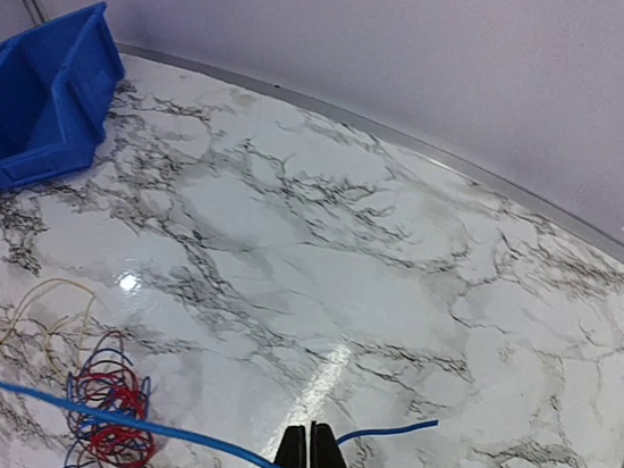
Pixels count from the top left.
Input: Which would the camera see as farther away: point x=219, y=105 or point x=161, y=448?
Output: Point x=219, y=105.
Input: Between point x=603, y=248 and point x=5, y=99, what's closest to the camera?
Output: Point x=603, y=248.
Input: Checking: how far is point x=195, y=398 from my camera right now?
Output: 268mm.
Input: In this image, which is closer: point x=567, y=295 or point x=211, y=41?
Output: Point x=567, y=295.
